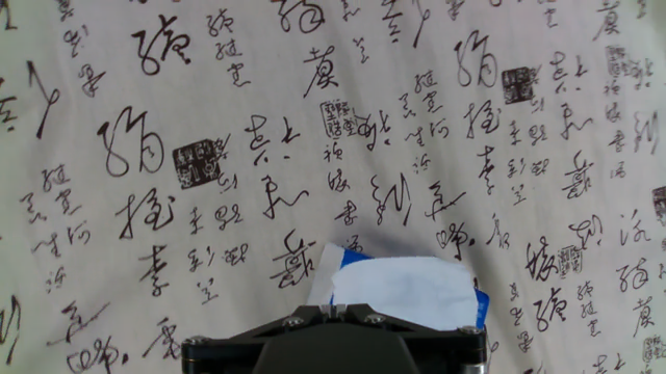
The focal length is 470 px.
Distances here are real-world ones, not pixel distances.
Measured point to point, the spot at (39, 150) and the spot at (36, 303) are ten centimetres apart.
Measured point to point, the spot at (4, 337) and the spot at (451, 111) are thirty-eight centimetres apart.
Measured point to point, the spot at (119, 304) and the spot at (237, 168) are thirteen centimetres apart.
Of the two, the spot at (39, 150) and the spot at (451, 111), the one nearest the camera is the spot at (39, 150).
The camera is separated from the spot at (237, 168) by thirty-five centimetres.
